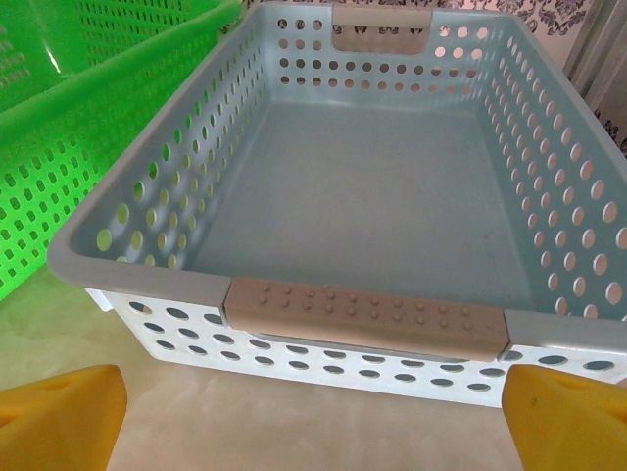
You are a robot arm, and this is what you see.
**Does the end effector need a leftward or rightward shift to align with the green basket located at (64, 136)?
a. right
b. left**
b

**How far does the TCP still need to travel forward to reach the level of the green basket located at (64, 136)?
a. 0.200 m
b. 0.129 m
c. 0.310 m**
b

